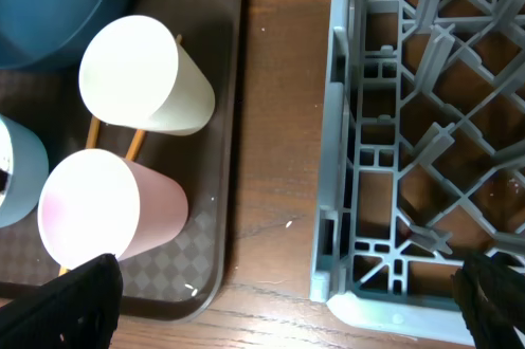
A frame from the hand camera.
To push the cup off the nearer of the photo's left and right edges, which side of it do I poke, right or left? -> Right
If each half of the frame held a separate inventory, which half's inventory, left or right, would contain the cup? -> Left
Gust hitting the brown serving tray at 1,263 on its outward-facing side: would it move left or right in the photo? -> Right
